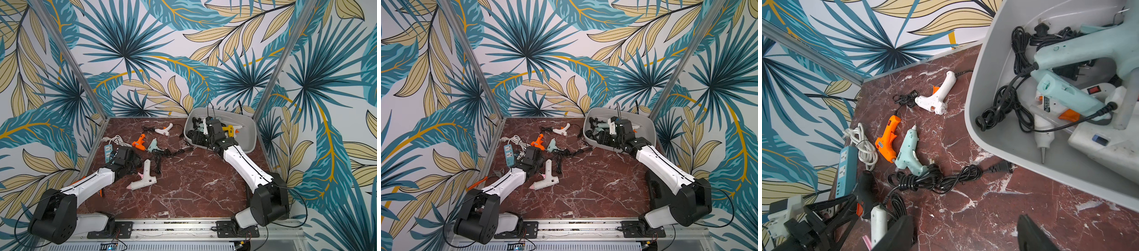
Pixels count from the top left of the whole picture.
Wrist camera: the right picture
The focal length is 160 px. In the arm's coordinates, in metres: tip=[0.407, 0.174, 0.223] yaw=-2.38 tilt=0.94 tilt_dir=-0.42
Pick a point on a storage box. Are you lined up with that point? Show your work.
Storage box: at (987, 71)
Where the gripper would land if lowered straight down: (1018, 210)
Gap right in the image ≈ -0.020 m
Gap up in the image ≈ 0.227 m
Image right, in the arm's axes = (cos(yaw), sin(yaw)) = (cos(-2.38), sin(-2.38)) = (-0.724, -0.690)
Image up, in the arm's axes = (-sin(yaw), cos(yaw)) = (0.690, -0.724)
Move = gap right × image right + gap up × image up = -0.020 × (-0.724, -0.690) + 0.227 × (0.690, -0.724) = (0.171, -0.151) m
Goal = tip + move = (0.407, 0.174) + (0.171, -0.151) = (0.578, 0.023) m
Length of the move = √(0.171² + (-0.151)²) = 0.228 m
Lined up (within 0.02 m)? 0.228 ≥ 0.02, so no
